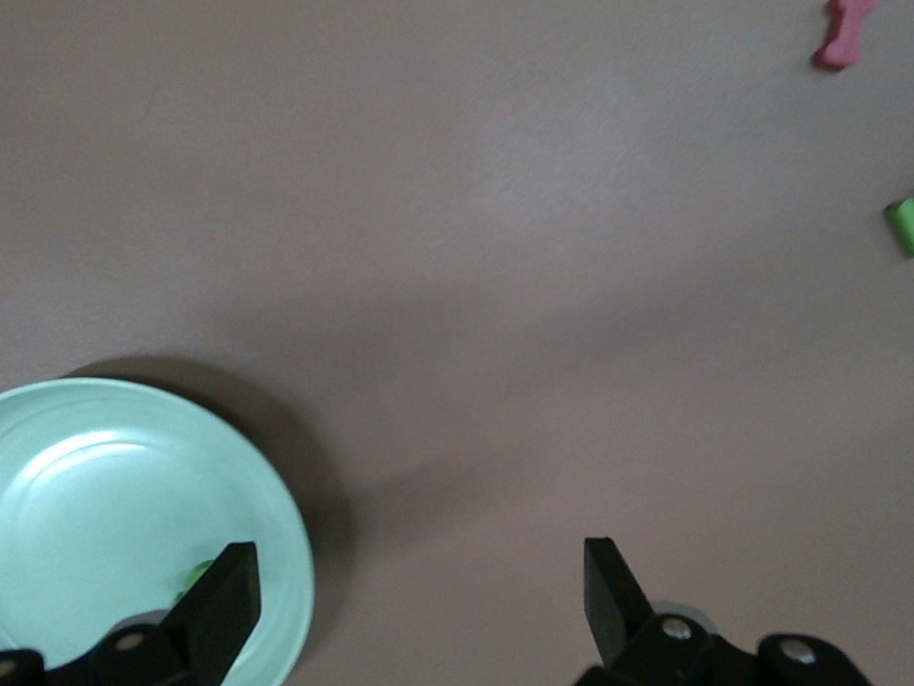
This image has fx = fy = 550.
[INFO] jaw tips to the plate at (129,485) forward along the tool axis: 11.2 cm
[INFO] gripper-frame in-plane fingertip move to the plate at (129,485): left by 15.5 cm; down by 2.4 cm
